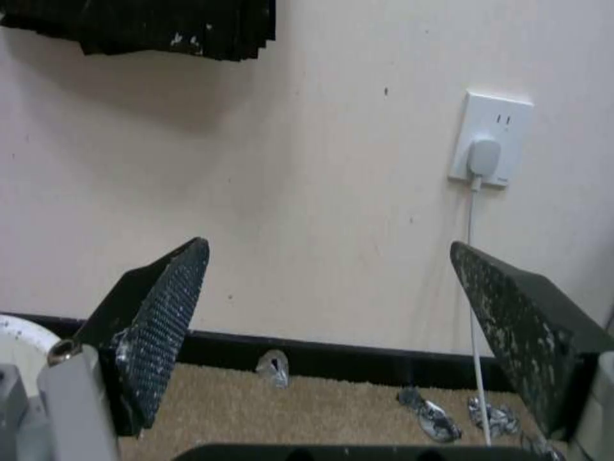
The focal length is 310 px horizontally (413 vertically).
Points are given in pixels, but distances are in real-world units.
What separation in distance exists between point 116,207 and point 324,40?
0.345 metres

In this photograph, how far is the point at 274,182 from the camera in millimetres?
426

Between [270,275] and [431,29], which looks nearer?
[431,29]

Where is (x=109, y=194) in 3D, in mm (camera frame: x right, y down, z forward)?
(-288, -41, 445)

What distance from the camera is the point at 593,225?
0.431 meters

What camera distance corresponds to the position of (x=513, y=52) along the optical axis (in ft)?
1.157

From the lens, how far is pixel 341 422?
0.485 m

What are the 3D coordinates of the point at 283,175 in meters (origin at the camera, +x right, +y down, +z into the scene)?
(-0.032, -0.059, 0.421)

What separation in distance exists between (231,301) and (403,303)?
0.278 m

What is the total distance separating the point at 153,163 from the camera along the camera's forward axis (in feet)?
1.392

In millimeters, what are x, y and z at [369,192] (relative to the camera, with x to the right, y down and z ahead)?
(86, -41, 424)

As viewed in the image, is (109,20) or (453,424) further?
(453,424)

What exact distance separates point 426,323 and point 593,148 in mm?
284

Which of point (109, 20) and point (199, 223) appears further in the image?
point (199, 223)

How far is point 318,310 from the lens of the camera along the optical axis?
50.6 centimetres

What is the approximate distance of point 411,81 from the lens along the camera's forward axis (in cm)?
36.9

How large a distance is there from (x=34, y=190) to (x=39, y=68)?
0.458 feet

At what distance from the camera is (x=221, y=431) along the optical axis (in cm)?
46.2

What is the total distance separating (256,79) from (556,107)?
36.9cm

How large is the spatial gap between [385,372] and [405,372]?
0.112 feet

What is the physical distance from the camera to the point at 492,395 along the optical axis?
0.530 meters
